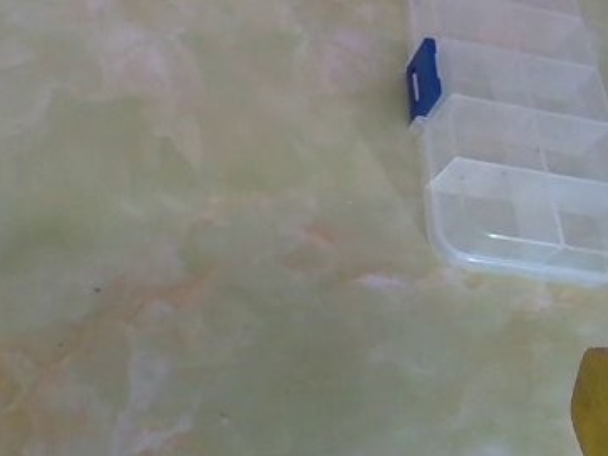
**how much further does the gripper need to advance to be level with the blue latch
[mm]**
144 millimetres.

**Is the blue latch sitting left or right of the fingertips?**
Right.

